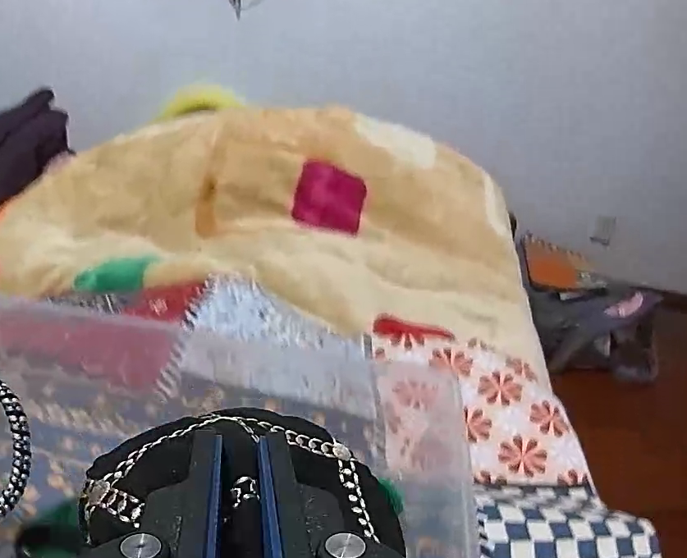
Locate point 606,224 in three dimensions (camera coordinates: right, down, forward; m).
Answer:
(0.876, -0.192, 1.512)

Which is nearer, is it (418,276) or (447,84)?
(418,276)

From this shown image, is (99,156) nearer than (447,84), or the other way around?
(99,156)

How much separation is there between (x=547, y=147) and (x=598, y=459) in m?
0.868

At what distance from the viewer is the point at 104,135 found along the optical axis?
1383 millimetres

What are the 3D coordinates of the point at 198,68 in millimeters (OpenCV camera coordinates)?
(-378, -597, 1295)

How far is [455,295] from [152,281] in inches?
12.61

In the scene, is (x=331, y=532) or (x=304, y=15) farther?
(x=304, y=15)

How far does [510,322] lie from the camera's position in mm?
546

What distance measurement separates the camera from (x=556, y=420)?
0.385 meters

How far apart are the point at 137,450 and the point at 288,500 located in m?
0.057

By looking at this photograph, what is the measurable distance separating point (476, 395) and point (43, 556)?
1.123 feet

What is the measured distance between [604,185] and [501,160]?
370 millimetres

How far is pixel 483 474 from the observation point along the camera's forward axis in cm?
33.5

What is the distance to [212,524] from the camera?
0.261ft

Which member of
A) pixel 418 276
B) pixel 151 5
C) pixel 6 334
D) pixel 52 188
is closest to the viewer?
pixel 6 334

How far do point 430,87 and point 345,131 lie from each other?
794mm

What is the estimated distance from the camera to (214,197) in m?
0.589

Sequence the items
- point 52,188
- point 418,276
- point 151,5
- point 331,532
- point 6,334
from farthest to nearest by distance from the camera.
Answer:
point 151,5 > point 52,188 > point 418,276 > point 6,334 > point 331,532

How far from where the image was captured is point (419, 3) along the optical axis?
1.207 metres

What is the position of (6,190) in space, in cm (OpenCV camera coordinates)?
(-49.9, -14.8, 64.0)

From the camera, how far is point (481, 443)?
1.195ft

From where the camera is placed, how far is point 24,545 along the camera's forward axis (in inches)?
6.84
